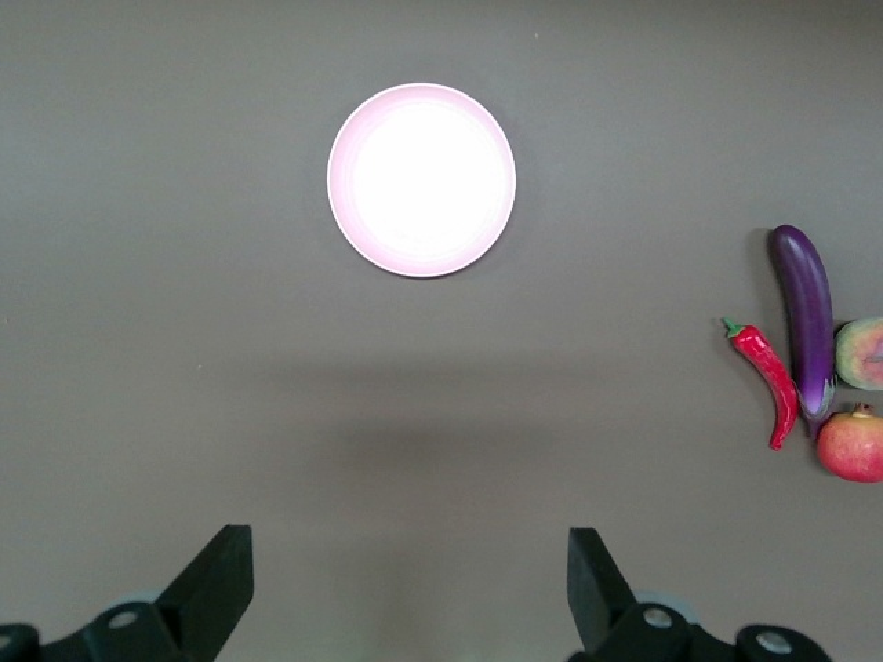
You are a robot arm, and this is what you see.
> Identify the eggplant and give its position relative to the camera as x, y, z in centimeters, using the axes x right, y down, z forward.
(37.5, -7.6, 56.4)
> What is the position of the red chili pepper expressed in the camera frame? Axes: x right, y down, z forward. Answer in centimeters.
(33.4, 0.2, 59.0)
